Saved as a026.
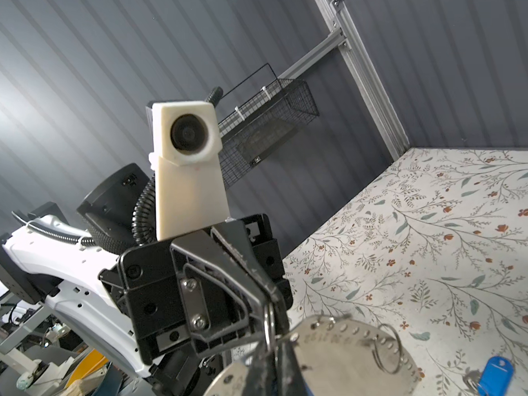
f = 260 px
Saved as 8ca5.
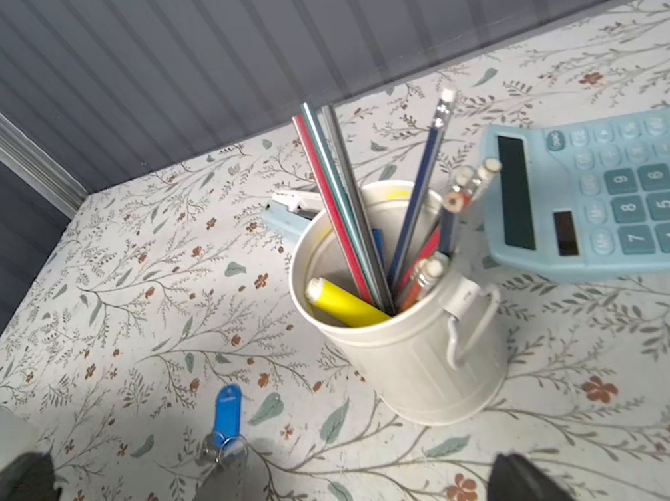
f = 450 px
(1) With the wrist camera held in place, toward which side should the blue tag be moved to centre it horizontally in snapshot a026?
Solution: left
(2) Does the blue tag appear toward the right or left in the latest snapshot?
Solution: left
